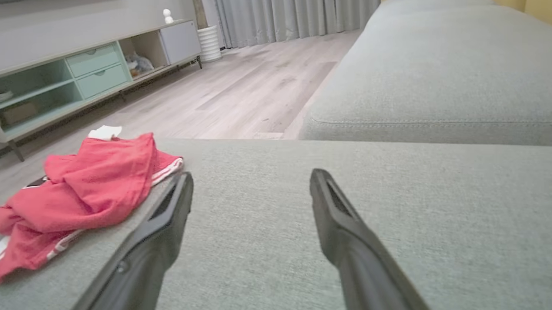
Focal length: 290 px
- the low cabinet @ (64, 80) depth from viewpoint (centimeters): 184
- the point at (383, 14) depth value (centimeters): 149
- the point at (58, 124)-the point at (301, 235) closer to camera: point at (301, 235)
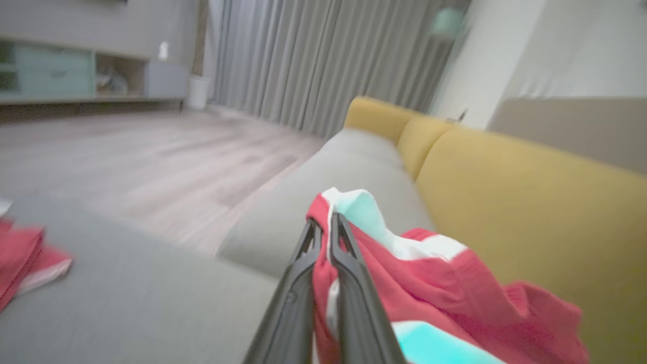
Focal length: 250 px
- the point at (72, 221) depth from viewpoint (centimeters): 37
- the point at (441, 164) depth value (centimeters): 114
- the point at (62, 152)-the point at (283, 129) closer to camera: point at (62, 152)
